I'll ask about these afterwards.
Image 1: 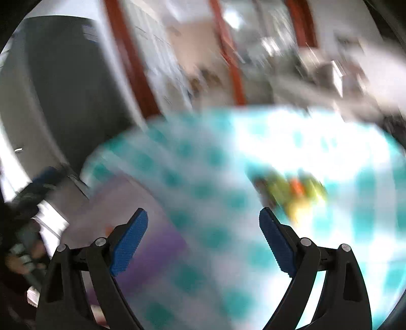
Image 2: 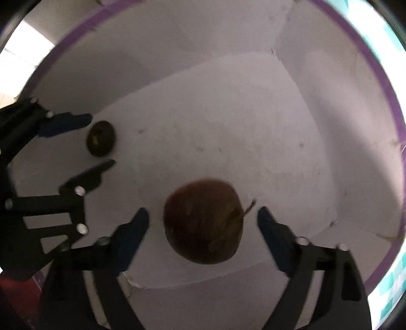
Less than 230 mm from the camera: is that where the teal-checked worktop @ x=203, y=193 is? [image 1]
No.

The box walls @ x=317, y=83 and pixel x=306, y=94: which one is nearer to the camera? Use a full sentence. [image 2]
Of the two, the box walls @ x=317, y=83 and pixel x=306, y=94, the one nearest the camera is the box walls @ x=317, y=83.

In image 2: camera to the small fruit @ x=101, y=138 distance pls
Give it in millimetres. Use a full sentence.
The small fruit @ x=101, y=138 appears at a camera distance of 144 mm.

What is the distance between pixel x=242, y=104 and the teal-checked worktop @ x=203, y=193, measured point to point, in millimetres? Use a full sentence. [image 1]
The estimated distance from the teal-checked worktop @ x=203, y=193 to pixel x=242, y=104 is 1111 mm.

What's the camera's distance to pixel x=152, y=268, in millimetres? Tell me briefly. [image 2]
The depth at pixel x=152, y=268 is 149 mm.

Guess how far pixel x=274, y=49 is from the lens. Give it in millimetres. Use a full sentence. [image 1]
From where the picture was taken, pixel x=274, y=49 is about 983 mm away.

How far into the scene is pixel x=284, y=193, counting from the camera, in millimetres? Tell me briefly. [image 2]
Along the camera's viewing axis, pixel x=284, y=193 is 147 mm out.

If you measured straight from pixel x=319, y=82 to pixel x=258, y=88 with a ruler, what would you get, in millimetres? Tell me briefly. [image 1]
distance from pixel x=319, y=82 to pixel x=258, y=88 is roughly 713 mm

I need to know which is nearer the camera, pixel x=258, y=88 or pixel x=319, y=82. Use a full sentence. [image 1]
Between pixel x=319, y=82 and pixel x=258, y=88, the nearer to the camera turns out to be pixel x=319, y=82.

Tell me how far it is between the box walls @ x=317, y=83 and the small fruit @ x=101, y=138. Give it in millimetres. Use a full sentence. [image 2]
Measured point to point, the box walls @ x=317, y=83 and the small fruit @ x=101, y=138 are 246 mm apart.

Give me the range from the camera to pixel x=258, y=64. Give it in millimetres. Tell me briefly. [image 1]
The range from the camera to pixel x=258, y=64 is 1144 mm.

